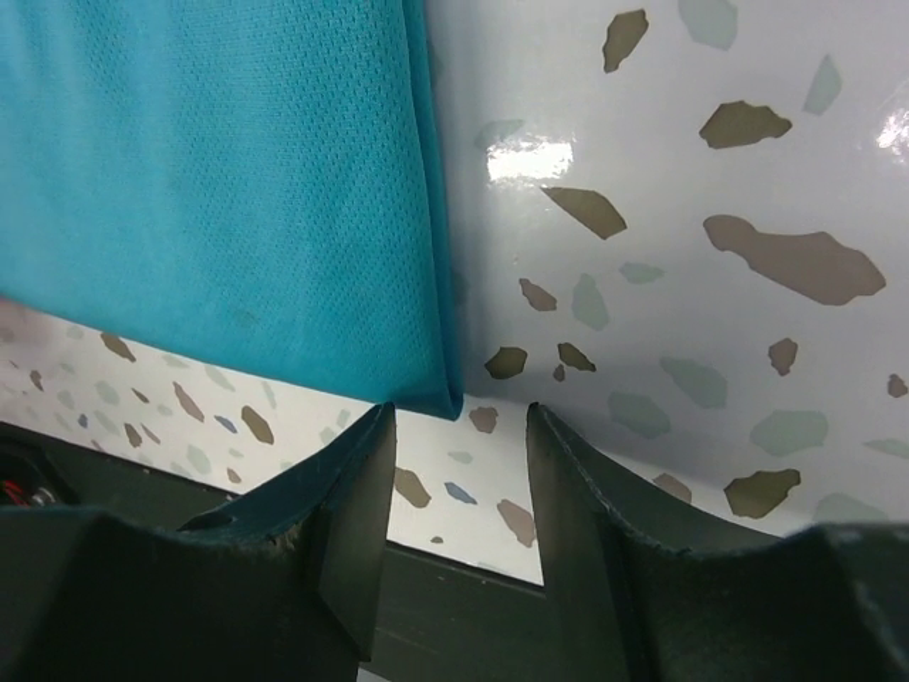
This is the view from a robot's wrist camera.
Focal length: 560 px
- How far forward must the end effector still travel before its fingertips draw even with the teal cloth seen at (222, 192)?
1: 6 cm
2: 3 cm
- 2
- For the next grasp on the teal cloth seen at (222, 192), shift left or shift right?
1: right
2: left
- 2
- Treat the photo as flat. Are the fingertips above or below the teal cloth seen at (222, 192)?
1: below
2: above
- 1
